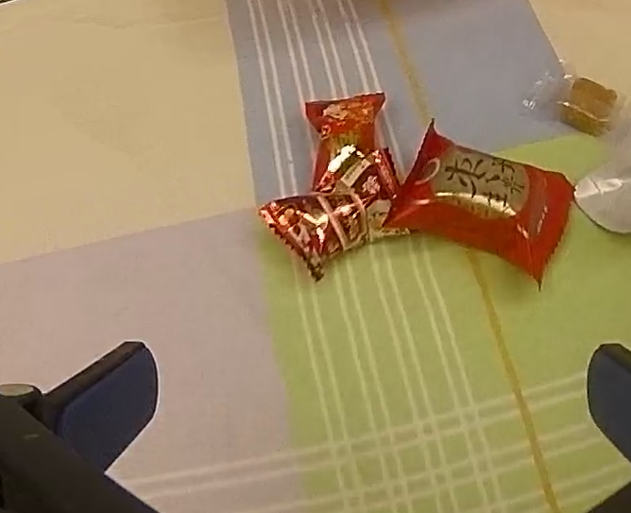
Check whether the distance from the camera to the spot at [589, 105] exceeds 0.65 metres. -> no
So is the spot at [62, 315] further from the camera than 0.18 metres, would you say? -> yes
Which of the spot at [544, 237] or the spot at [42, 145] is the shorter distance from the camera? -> spot at [544, 237]
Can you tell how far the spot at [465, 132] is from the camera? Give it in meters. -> 0.292
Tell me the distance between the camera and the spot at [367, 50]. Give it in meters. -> 0.319
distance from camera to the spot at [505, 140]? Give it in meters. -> 0.288
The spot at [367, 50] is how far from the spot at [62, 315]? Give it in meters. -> 0.180
